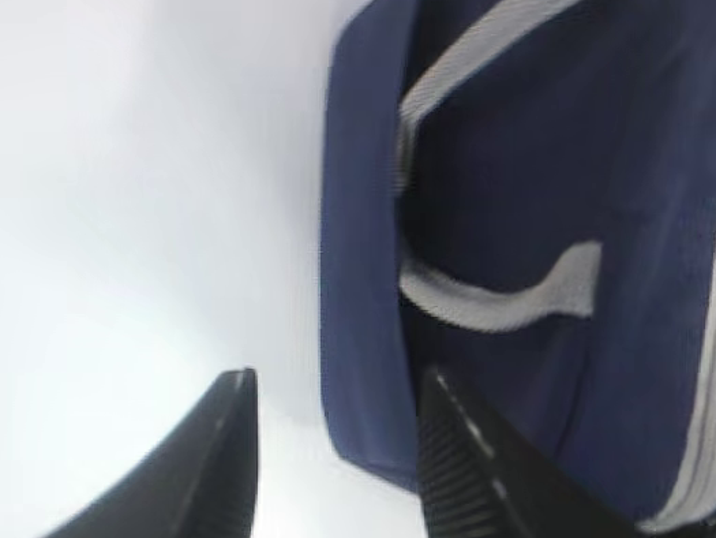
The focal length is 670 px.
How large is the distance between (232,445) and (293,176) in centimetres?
30.1

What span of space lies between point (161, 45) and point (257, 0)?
62 mm

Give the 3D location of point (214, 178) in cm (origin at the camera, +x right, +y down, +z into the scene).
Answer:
(-8.1, -5.2, 37.6)

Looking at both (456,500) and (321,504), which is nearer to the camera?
(456,500)

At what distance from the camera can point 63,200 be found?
363 mm

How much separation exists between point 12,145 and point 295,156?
0.155 m

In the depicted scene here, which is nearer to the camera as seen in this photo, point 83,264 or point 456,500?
point 456,500

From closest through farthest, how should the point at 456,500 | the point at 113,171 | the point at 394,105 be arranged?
1. the point at 456,500
2. the point at 394,105
3. the point at 113,171

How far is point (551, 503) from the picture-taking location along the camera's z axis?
0.258 feet

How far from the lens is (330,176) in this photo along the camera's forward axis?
1.162ft

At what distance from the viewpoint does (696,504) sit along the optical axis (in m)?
0.209

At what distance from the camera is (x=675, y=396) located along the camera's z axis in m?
0.207

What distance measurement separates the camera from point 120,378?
36.0 centimetres

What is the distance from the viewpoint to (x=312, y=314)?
378mm

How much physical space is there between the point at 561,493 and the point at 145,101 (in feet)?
1.141

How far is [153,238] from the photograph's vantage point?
14.51 inches

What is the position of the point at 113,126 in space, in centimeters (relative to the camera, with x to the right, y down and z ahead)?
(-13.7, -8.0, 37.0)

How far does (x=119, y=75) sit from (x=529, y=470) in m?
0.353

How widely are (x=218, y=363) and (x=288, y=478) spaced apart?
0.238ft

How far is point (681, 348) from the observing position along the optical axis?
206mm

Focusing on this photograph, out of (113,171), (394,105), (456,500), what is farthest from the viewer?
(113,171)

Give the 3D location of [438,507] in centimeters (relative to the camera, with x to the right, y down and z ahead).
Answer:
(1.3, 3.7, 10.8)
